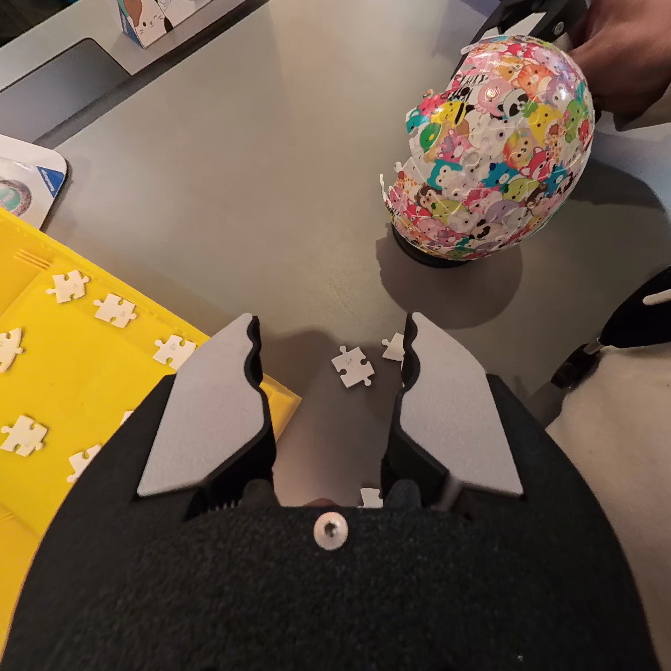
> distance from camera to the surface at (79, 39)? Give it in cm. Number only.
34.1
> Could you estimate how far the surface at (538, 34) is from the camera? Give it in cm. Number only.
18.5
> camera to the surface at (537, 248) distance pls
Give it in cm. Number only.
26.0
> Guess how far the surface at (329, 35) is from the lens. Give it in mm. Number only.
331
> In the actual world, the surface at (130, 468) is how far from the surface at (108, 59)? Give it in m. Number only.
0.499
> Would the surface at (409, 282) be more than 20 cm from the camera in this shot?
yes
